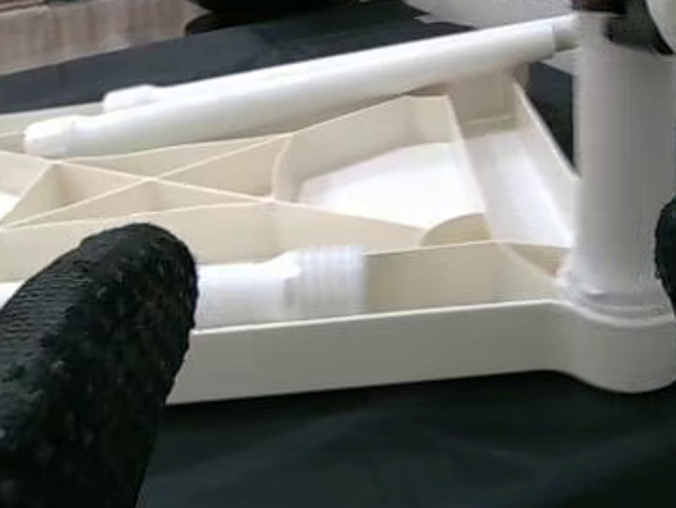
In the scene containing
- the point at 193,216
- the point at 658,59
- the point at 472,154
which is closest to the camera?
the point at 658,59

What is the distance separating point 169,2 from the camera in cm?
121.0

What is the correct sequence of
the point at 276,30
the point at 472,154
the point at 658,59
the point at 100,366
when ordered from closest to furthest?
the point at 100,366
the point at 658,59
the point at 472,154
the point at 276,30

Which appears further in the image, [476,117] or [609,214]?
[476,117]

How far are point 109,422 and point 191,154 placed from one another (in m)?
0.412

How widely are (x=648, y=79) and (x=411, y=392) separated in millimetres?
136

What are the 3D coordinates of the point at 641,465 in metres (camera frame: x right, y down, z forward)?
(0.096, 0.067, 0.241)

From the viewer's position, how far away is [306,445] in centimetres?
26.5

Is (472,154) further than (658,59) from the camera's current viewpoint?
Yes

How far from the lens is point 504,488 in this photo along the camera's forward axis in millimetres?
238

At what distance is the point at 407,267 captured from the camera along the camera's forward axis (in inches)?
11.67

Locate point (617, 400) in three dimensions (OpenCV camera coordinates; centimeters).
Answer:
(9.6, 5.0, 26.0)

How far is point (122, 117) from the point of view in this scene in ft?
1.615

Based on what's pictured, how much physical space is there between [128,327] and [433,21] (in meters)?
0.739

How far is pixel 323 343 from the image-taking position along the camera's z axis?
277mm

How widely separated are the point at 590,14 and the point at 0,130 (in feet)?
1.508

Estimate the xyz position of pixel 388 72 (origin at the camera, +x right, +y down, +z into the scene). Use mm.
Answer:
(34, -119, 484)

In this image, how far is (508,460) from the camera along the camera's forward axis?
0.247 metres

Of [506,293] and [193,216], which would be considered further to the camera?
[193,216]

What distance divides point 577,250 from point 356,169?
218 millimetres

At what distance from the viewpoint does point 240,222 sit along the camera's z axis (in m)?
0.382

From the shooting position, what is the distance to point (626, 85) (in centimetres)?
22.1

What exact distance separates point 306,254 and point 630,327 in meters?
0.120
